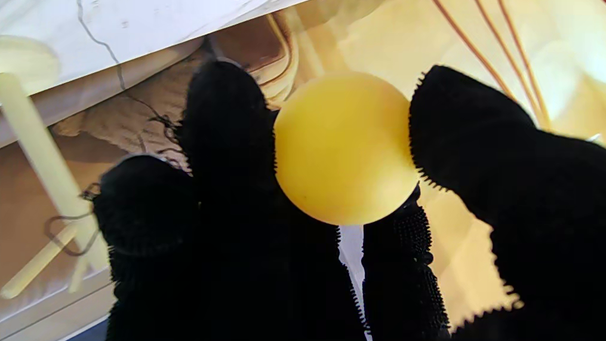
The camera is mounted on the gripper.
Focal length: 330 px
Depth reading at the ball at (343, 147), in mm? Roughly is fine. Use a full sentence.
Along the camera's viewing axis, the ball at (343, 147) is 93 millimetres out.
Tell me the distance between point (605, 125) and point (297, 153). Use mm. Roughly is fine. Use a full sentence.
Going straight from point (605, 125) to point (297, 153) covers 771 millimetres.
Camera distance of point (605, 125), in mm? Roughly is fine. Use a full sentence.
Relative to the camera, point (605, 125) sits at a depth of 588 millimetres.
how far apart the ball at (343, 147) and point (602, 27)
Use mm. Roughly is fine. Use a full sentence.
The direct distance between the ball at (343, 147) and point (602, 27) works out to 847 millimetres.
How far away from the viewer does point (15, 71) sit, in mm? Roughly is fine. Use a full sentence.
In camera coordinates, point (15, 71) has a depth of 289 millimetres.
